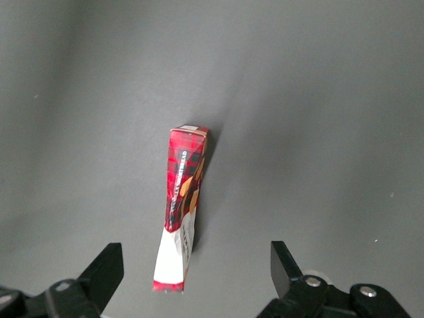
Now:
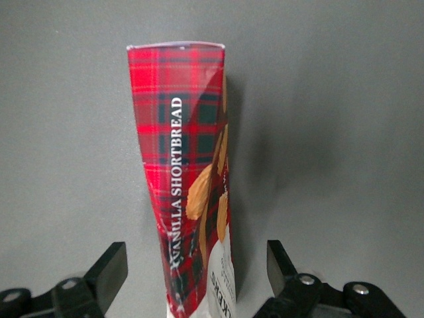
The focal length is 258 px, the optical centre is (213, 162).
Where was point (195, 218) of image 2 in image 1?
[182, 195]
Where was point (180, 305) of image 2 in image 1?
[170, 226]
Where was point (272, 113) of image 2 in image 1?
[230, 154]
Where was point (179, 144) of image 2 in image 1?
[182, 167]
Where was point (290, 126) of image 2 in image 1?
[238, 162]
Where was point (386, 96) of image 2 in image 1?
[289, 157]
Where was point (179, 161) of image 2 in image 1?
[181, 173]
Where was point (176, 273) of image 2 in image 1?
[172, 213]
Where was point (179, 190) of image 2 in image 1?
[179, 184]
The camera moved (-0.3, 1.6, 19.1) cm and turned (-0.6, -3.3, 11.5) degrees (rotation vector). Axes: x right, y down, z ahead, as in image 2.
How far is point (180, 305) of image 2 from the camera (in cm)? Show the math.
In image 1: (170, 226)
Lens distortion: small
Without the rotation = (170, 226) rotated by (0.6, 3.3, -11.5) degrees = (198, 228)
Parallax in y = 228 - 305 = -77 px
Pixels from centre = 228 - 162 = 66 px
Depth = (focal length × move down - pixels from centre × move ahead) / parallax = (258 × 1.6 - 66 × 19.1) / (-77) = (412.8 - 1260.6) / (-77) = -847.8 / (-77) = 11.0 cm
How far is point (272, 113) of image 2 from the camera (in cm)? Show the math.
In image 1: (230, 154)
Lens distortion: small
Without the rotation = (230, 154) rotated by (0.6, 3.3, -11.5) degrees = (243, 147)
Parallax in y = 147 - 113 = 34 px
Pixels from centre = 147 - 162 = -15 px
Depth = (focal length × move down - pixels from centre × move ahead) / parallax = (258 × 1.6 - (-15) × 19.1) / 34 = (412.8 - (-286.5)) / 34 = 699.3 / 34 = 20.6 cm
